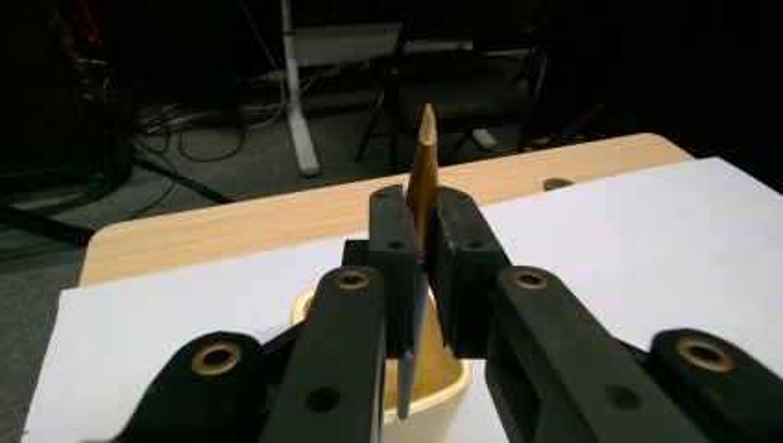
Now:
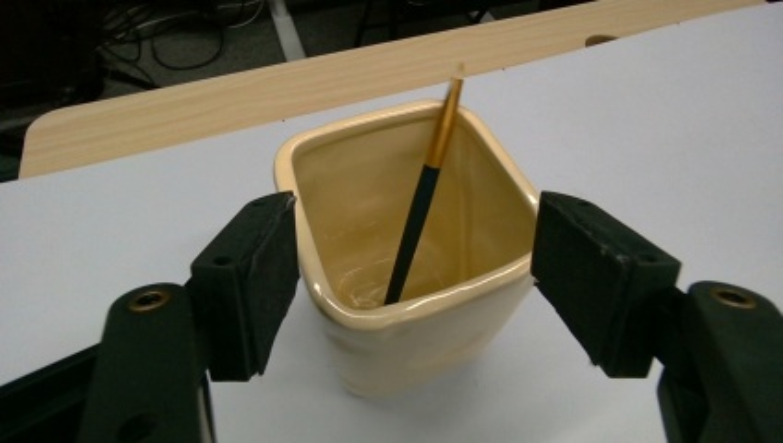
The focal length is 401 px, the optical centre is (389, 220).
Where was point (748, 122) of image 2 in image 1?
[668, 263]
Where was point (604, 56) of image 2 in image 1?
[556, 200]
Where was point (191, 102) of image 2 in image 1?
[222, 222]
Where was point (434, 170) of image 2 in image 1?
hidden
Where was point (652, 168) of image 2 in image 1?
[588, 300]
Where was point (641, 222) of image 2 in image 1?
hidden
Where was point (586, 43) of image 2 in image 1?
[544, 187]
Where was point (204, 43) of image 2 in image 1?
[226, 139]
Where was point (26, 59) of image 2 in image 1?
[70, 150]
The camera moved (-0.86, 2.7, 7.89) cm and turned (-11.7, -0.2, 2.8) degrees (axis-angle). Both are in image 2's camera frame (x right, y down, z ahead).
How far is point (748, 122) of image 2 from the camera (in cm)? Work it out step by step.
Same point in image 1: (668, 263)
Lens distortion: small
With the camera's turn undone = (668, 263) rotated by (11.7, 0.2, -2.8) degrees = (671, 167)
Parallax in x = 671 − 748 = -77 px
Pixels from centre = 671 − 389 = 282 px
Depth = (focal length × move right − pixels from centre × move ahead) ÷ parallax = (401 × (-0.86) − 282 × 7.89) ÷ (-77) = (-344.86 − 2224.98) ÷ (-77) = -2569.84 ÷ (-77) = 33.4 cm
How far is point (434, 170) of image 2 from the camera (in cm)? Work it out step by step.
Same point in image 1: hidden, so can't triangulate
Depth by eye ≈ 16.7 cm
